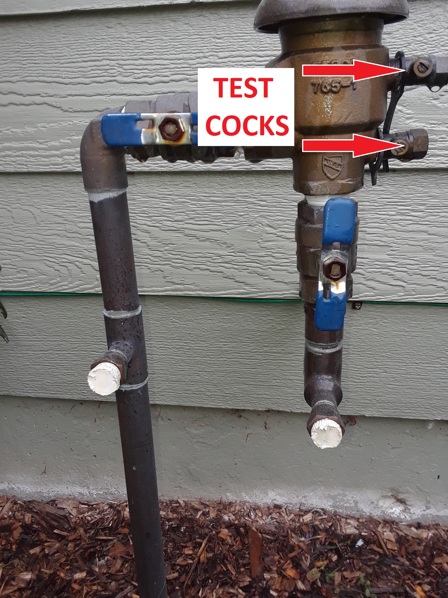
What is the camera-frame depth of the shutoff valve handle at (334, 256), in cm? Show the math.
Opposite edges: (341, 198), (328, 330)
Actual size across the line of sight ≈ 9.4 cm
Size in pixels = √((341 − 328)² + (330 − 198)²) = 133 px
Focal length ≈ 520 px
Depth = focal length × actual size ÷ size in pixels = 520 × 9.4 ÷ 133 = 36.8 cm
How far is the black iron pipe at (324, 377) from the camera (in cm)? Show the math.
Opposite edges: (308, 304), (310, 433)
Actual size across the line of sight ≈ 10.5 cm
Size in pixels = √((310 − 308)² + (433 − 304)²) = 129 px
Depth = focal length × actual size ÷ size in pixels = 520 × 10.5 ÷ 129 = 42.3 cm
